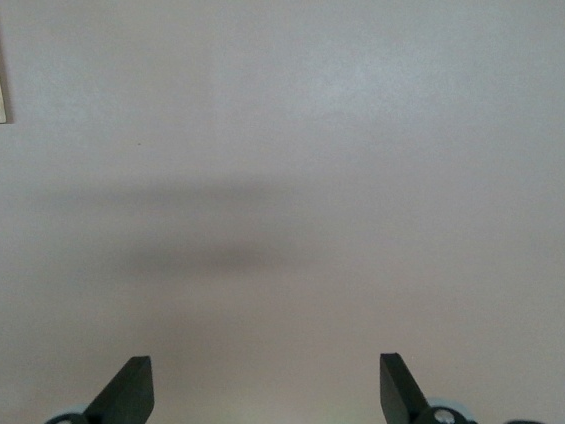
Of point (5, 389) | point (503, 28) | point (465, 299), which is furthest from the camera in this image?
point (5, 389)

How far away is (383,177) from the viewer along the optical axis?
558mm

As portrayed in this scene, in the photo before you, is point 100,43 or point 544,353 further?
point 544,353

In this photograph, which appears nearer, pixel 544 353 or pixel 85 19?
pixel 85 19

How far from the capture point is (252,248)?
587 mm

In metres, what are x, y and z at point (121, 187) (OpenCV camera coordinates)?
(-0.236, -0.036, 0.574)

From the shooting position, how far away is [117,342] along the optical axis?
2.059 feet

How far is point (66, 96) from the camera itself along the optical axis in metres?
0.550

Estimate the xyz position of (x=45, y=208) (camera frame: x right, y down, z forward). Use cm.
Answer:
(-35.4, -0.5, 58.5)

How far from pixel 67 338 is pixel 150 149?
34.2cm

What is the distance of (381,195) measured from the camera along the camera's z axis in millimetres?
563

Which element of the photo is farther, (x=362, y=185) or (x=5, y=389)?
(x=5, y=389)

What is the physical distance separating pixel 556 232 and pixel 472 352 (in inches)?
8.94

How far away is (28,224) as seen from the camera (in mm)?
591

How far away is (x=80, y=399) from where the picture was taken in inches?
25.65

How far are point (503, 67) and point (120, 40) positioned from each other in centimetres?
52.5

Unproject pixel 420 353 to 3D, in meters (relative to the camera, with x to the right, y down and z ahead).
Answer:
(0.223, 0.229, 0.613)

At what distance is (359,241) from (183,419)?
42.6 centimetres

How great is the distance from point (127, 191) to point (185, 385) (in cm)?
33.1

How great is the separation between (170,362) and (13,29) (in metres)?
0.535

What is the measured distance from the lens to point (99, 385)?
644 millimetres

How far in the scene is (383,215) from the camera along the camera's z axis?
1.868 feet

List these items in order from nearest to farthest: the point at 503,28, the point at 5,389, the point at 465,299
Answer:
the point at 503,28 → the point at 465,299 → the point at 5,389
